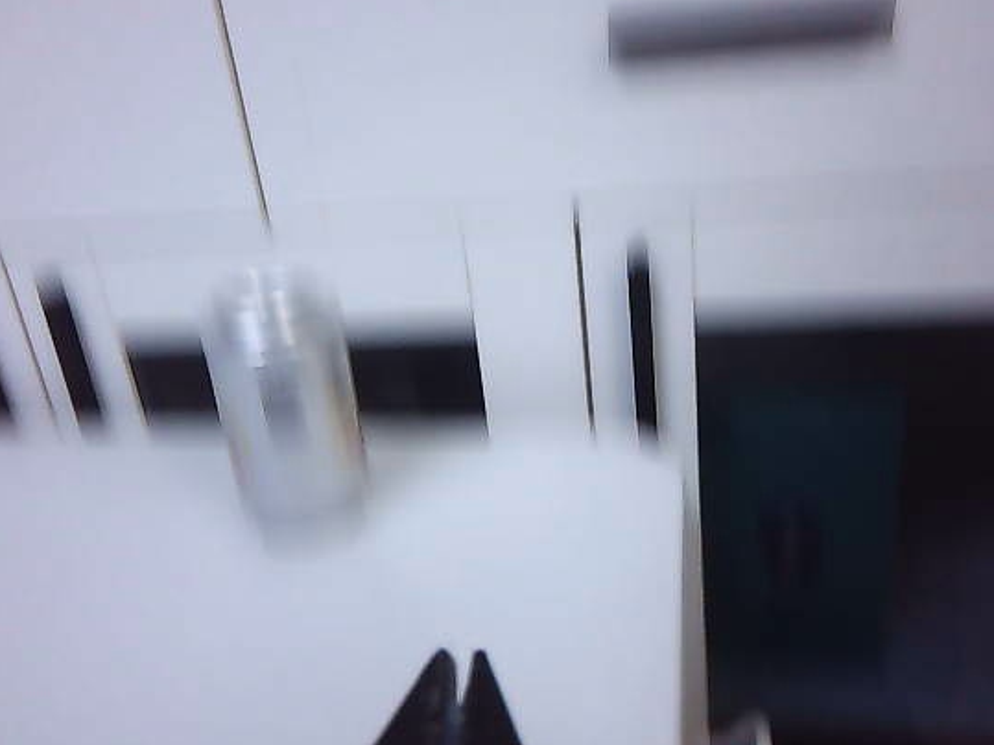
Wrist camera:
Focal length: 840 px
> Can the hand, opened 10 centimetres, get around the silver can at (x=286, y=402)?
yes
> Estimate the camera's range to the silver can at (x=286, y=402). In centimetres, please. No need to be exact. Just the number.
39
